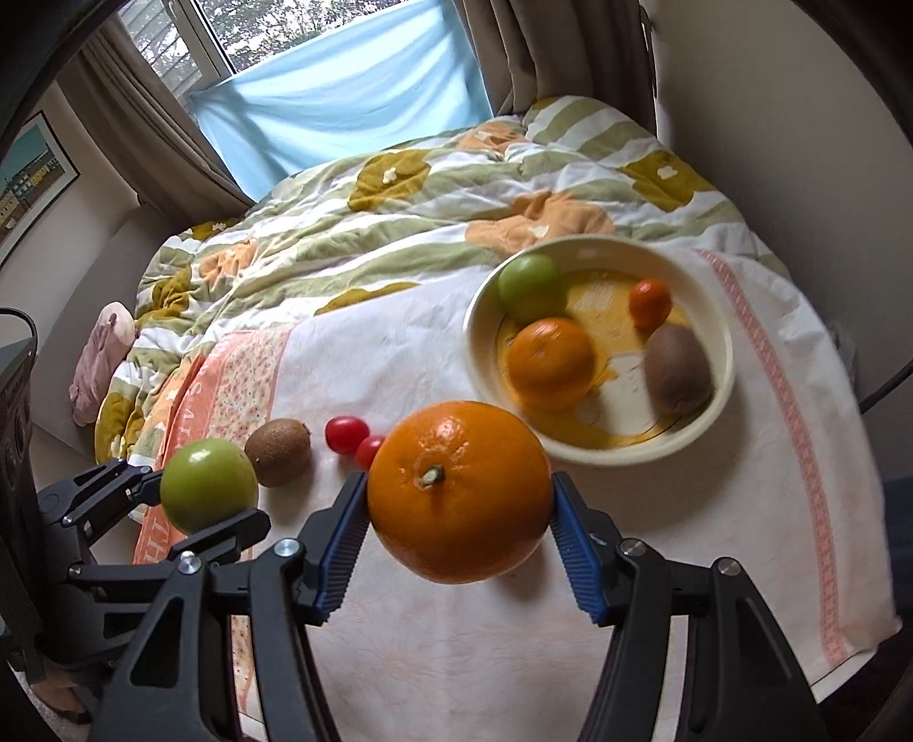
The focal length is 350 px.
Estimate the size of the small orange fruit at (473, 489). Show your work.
Real size ~ 5.6 cm
Endpoints: (367, 503), (551, 480)
Size in the image = sqrt((551 - 367)**2 + (503 - 480)**2) = 185 px
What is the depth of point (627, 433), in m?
0.21
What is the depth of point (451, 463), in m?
0.09
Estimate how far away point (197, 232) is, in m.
1.03
